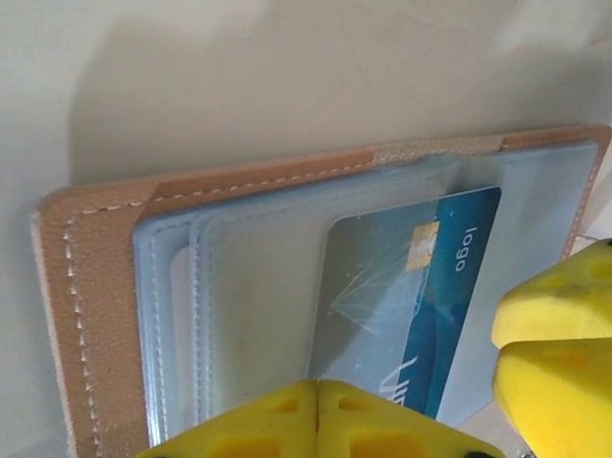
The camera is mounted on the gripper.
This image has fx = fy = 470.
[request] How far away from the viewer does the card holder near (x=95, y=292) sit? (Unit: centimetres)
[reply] I'd say 6.8 centimetres.
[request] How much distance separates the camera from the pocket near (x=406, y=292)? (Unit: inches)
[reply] It's 4.0 inches away.
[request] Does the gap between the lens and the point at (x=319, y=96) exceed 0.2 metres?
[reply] No.
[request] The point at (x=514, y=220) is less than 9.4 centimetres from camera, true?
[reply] No.
